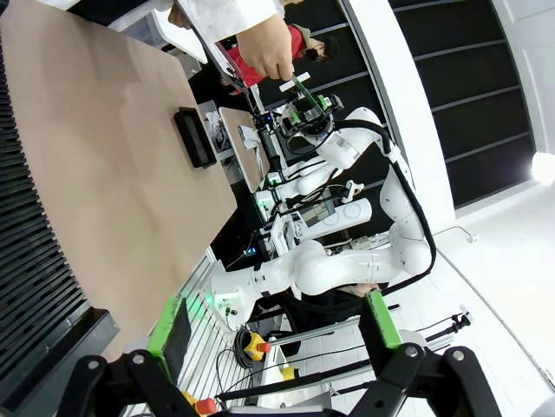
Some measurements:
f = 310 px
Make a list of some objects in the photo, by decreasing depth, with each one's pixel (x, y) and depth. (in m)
1. white cloth: [251, 139]; 2.559 m
2. black plastic tray: [195, 139]; 0.904 m

